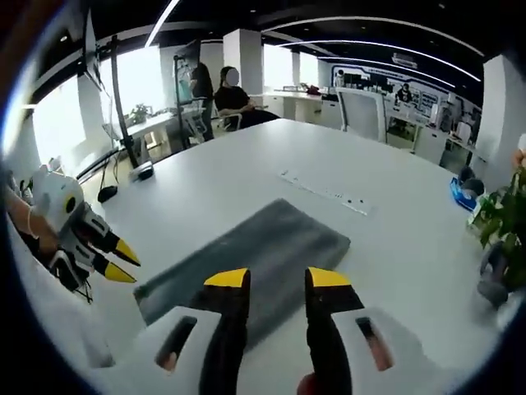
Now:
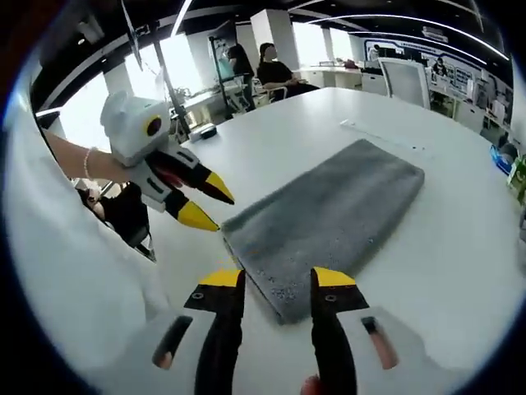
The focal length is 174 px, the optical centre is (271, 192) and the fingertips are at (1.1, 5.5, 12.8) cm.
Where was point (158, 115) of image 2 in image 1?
[72, 195]
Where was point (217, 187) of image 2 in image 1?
[124, 252]
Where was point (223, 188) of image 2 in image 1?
[129, 253]
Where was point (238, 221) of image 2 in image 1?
[145, 290]
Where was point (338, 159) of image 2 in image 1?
[244, 228]
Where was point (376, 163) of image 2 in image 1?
[290, 231]
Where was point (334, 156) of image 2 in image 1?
[243, 224]
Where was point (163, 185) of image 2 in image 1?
[88, 251]
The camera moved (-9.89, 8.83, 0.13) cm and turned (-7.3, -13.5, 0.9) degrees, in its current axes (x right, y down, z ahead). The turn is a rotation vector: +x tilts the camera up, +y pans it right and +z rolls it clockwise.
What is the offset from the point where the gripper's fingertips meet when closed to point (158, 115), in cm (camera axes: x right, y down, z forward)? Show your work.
In image 1: (72, 195)
Lens distortion: too large to triangulate
Depth by eye: about 14.1 cm
Right of the camera: about -12.0 cm
Down from the camera: about -8.1 cm
From the fingertips = (right, down, depth) - fingertips = (-12.0, -8.1, 14.1) - (1.1, 5.5, 12.8) = (-13.1, -13.6, 1.3) cm
Between the fingers? no
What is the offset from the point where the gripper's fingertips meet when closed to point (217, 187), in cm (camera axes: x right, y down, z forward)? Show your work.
In image 1: (124, 252)
Lens distortion: too large to triangulate
Depth by eye: about 21.2 cm
Right of the camera: about -6.9 cm
Down from the camera: about -0.7 cm
From the fingertips = (right, down, depth) - fingertips = (-6.9, -0.7, 21.2) - (1.1, 5.5, 12.8) = (-8.0, -6.2, 8.4) cm
Between the fingers? no
